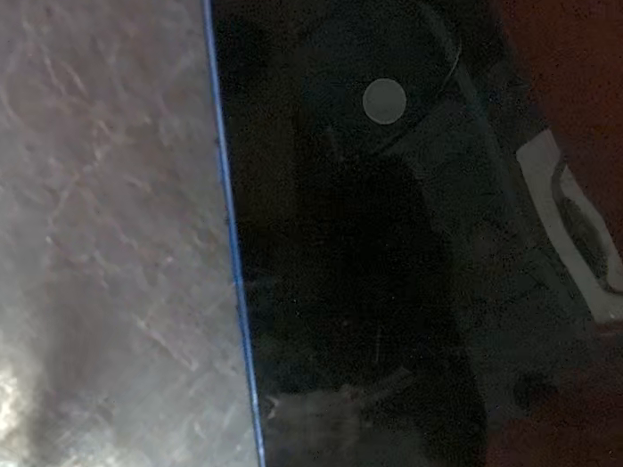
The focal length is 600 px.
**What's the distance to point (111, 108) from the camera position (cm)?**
roughly 9.5 cm

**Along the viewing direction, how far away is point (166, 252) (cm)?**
roughly 10.2 cm

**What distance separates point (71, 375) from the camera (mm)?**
roughly 105 mm

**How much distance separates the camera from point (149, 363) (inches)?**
roughly 4.2 in

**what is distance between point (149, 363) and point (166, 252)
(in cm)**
roughly 2.0 cm

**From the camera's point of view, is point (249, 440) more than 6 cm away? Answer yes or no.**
yes

